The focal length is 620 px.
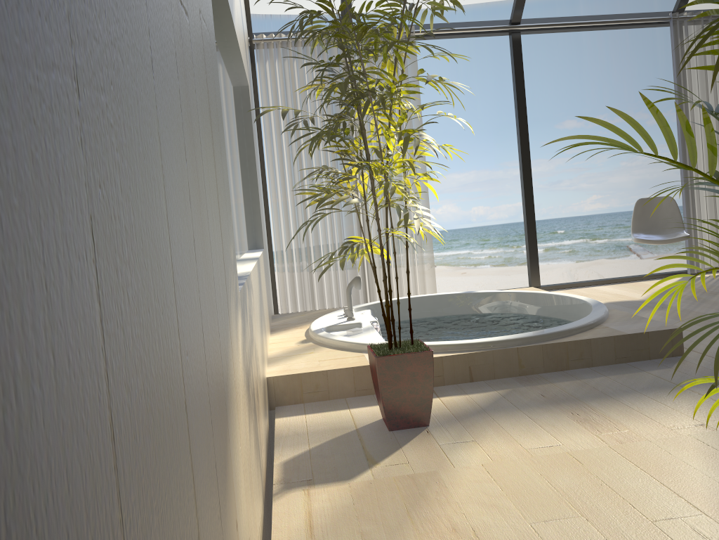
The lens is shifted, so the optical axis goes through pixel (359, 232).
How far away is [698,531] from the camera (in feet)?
4.43

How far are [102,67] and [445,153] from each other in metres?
15.1

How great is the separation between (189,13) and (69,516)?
34.4 inches

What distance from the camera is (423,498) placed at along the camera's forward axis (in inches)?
63.8

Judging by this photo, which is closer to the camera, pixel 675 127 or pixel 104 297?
pixel 104 297

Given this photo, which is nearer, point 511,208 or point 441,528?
point 441,528

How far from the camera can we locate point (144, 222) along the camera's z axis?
54cm

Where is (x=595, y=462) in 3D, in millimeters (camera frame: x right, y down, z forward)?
(661, 643, 1744)

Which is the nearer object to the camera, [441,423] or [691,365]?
[441,423]

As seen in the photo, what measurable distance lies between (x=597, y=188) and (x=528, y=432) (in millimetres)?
14013

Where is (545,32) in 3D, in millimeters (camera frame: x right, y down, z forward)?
(1488, -1593, 4960)

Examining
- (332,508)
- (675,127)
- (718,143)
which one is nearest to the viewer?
(332,508)

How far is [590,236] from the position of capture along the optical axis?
49.2 feet

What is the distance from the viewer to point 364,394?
2566mm

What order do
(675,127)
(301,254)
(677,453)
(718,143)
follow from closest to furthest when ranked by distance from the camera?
(677,453) → (301,254) → (718,143) → (675,127)

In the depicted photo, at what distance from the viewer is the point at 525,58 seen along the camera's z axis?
15025 mm

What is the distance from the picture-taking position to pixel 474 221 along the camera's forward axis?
15270mm

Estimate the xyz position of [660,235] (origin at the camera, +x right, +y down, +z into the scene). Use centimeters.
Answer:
(225, 2, 465)

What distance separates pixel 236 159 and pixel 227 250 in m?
1.45

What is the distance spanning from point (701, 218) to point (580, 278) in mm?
10530

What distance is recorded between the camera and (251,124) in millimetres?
3685

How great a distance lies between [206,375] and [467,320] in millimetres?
3231

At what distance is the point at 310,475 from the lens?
1.82 metres
